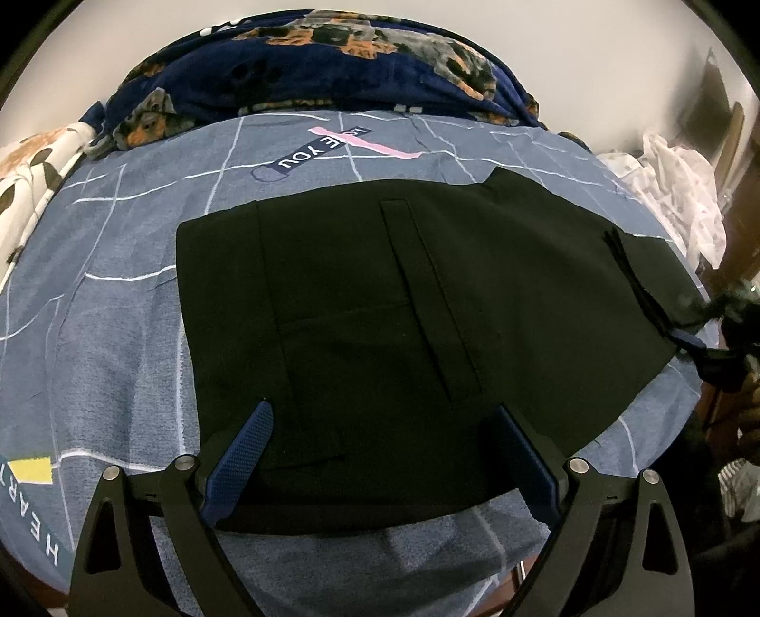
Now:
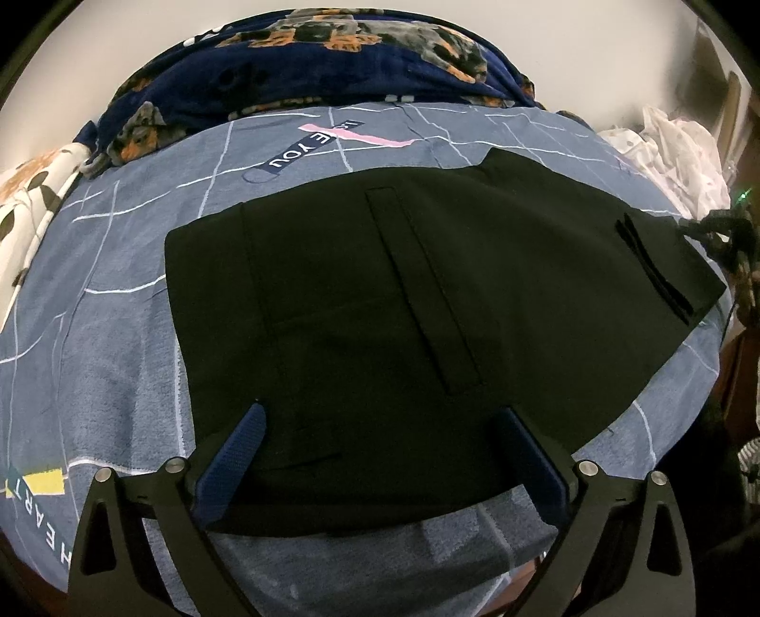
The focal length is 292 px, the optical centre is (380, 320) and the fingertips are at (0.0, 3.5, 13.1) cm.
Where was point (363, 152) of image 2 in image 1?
[372, 160]
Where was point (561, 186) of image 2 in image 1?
[561, 207]
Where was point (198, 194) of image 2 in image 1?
[206, 187]
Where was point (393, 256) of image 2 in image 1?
[401, 265]
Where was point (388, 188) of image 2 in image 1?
[400, 199]
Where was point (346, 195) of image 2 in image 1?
[360, 203]
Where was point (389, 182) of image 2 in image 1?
[401, 193]
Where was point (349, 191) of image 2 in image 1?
[363, 200]
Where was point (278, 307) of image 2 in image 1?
[287, 308]
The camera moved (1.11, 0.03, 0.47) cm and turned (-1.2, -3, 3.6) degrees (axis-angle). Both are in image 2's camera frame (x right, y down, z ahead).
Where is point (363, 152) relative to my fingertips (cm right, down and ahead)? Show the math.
In image 1: (372, 160)
Lens distortion: large, but it mostly cancels out here
Without the rotation = (372, 160) rotated by (1.2, 3, -3.6) degrees = (377, 152)
Shift in x = 377 - 363 = 14 px
Pixels from centre = 377 - 380 = -3 px
Depth = (focal length * move right - pixels from centre * move ahead) / shift = (292 * 1.11 - (-3) * 0.47) / 14 = (324.12 - (-1.41)) / 14 = 325.53 / 14 = 23.3 cm
Right of the camera: about -1.6 cm
Down from the camera: about -15.3 cm
From the fingertips = (right, down, depth) - fingertips = (-1.6, -15.3, 23.3) - (0.0, 3.5, 13.1) = (-1.6, -18.8, 10.2) cm
Between the fingers? no
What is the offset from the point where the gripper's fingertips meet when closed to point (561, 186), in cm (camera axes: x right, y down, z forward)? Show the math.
In image 1: (561, 207)
Lens distortion: too large to triangulate
Depth by eye: about 22.1 cm
Right of the camera: about 17.6 cm
Down from the camera: about -13.1 cm
From the fingertips = (right, down, depth) - fingertips = (17.6, -13.1, 22.1) - (0.0, 3.5, 13.1) = (17.6, -16.6, 9.0) cm
Between the fingers? no
